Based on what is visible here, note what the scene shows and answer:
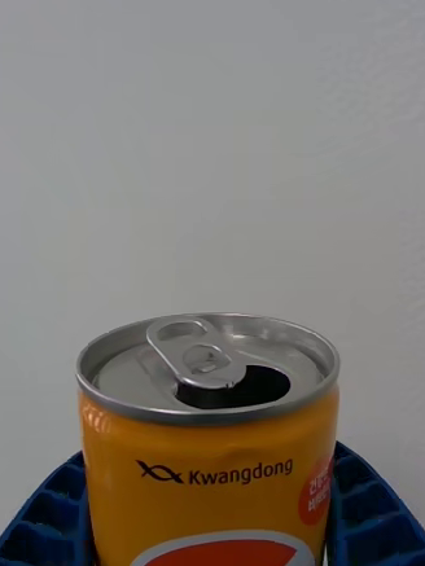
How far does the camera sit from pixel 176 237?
264 mm

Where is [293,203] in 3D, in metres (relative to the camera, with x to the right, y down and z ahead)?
(0.035, -0.034, 0.220)

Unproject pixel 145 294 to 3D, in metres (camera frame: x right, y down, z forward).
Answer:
(-0.038, 0.007, 0.288)

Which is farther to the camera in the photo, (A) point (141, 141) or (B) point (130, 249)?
(B) point (130, 249)

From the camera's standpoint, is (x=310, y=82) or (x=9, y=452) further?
(x=9, y=452)

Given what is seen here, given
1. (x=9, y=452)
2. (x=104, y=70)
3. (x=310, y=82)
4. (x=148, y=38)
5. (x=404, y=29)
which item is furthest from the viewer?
(x=9, y=452)

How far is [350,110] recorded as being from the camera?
197mm

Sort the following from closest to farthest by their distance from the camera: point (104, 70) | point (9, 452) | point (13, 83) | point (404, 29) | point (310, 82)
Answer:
1. point (404, 29)
2. point (310, 82)
3. point (104, 70)
4. point (13, 83)
5. point (9, 452)

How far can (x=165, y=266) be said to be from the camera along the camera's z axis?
0.898 feet

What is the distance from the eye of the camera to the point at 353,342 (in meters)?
0.218

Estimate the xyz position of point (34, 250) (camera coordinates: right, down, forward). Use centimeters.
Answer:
(-12.0, -2.2, 34.2)

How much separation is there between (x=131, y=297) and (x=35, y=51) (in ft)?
0.500

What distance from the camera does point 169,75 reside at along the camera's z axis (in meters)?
0.242

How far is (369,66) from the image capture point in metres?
0.189

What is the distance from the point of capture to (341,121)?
0.656 feet

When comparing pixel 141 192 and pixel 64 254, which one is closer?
pixel 141 192

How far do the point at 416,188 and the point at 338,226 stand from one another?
3.4 centimetres

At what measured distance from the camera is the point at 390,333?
20.7 cm

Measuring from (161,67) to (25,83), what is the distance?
0.355 ft

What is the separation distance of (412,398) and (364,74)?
128mm

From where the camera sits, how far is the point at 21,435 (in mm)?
418

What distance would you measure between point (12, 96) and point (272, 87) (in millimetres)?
184

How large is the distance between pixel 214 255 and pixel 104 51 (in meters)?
0.121
